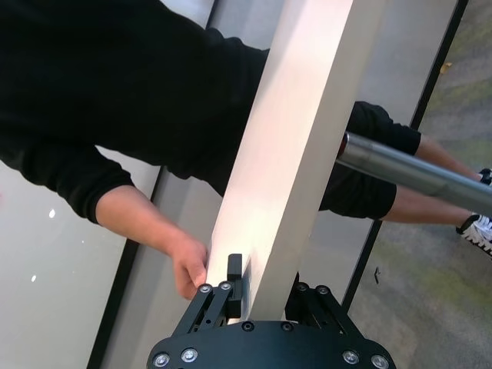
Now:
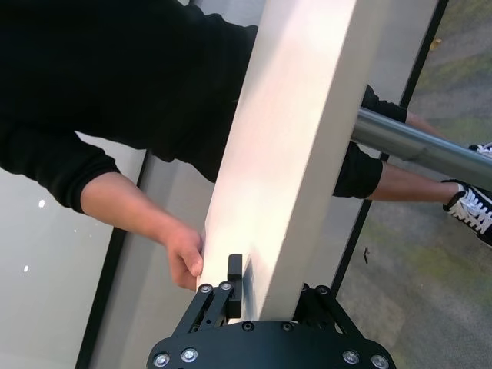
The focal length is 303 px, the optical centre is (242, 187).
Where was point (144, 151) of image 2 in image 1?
[158, 167]
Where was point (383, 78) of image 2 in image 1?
[394, 99]
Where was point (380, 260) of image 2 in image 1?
[391, 281]
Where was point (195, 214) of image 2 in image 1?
[207, 230]
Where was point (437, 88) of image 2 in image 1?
[449, 110]
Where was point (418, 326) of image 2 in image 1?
[432, 351]
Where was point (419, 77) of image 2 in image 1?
[430, 99]
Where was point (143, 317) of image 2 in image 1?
[152, 332]
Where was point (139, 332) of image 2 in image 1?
[147, 347]
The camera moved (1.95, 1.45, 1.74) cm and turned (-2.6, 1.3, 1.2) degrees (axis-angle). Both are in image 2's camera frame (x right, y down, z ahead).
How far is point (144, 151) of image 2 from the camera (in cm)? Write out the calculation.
In image 1: (158, 167)
Lens distortion: small
With the camera's turn undone = (158, 167) rotated by (2.6, -1.3, -1.2) degrees = (150, 155)
Shift in x = 150 - 144 = 6 px, too small to triangulate
Depth by eye ≈ 118.2 cm
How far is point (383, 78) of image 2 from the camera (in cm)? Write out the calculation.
In image 1: (394, 99)
Lens distortion: small
With the camera's turn undone = (394, 99) rotated by (2.6, -1.3, -1.2) degrees = (386, 82)
Shift in y = 82 - 78 = 4 px, too small to triangulate
Depth by eye ≈ 133.7 cm
